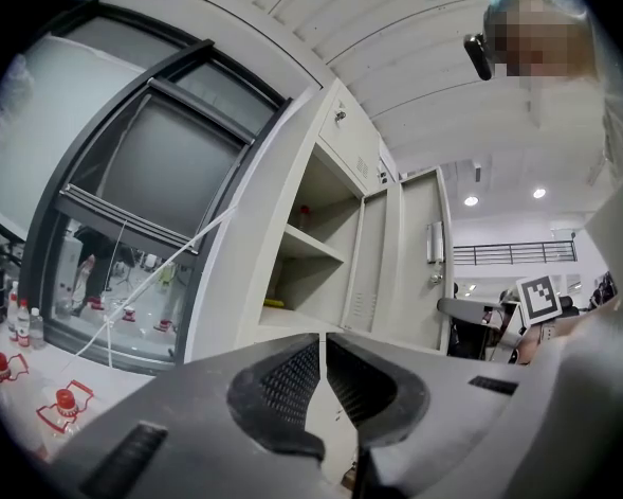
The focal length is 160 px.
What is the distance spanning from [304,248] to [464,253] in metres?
6.956

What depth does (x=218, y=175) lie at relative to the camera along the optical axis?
3.139 ft

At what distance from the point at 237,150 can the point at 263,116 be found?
563 mm

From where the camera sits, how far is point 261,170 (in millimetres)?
554

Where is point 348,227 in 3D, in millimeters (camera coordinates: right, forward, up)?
(129, 544, 78)

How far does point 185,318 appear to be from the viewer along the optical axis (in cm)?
66.3

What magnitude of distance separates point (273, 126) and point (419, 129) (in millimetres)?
1606

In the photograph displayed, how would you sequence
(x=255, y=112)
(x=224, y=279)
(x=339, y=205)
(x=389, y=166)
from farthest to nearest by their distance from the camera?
1. (x=255, y=112)
2. (x=389, y=166)
3. (x=339, y=205)
4. (x=224, y=279)

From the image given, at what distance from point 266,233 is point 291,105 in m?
1.450

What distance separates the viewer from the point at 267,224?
28.1 centimetres

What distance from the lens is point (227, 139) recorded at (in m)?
0.933

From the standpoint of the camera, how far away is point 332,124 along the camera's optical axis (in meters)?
0.419

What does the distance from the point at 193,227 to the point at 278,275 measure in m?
0.660

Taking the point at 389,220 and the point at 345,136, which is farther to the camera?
the point at 345,136

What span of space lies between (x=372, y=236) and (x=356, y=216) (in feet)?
0.375

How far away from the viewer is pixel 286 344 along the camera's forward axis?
8.4 centimetres

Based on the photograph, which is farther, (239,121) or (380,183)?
(239,121)

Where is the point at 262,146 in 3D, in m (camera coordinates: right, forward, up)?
(-0.330, 0.942, 0.682)

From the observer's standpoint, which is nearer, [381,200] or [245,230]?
[245,230]

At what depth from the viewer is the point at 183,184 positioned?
817 mm

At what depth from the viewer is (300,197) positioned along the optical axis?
2.133ft

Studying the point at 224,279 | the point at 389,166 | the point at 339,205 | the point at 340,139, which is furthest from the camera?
the point at 389,166

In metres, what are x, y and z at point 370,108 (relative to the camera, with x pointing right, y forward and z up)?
(0.622, 1.342, 1.550)
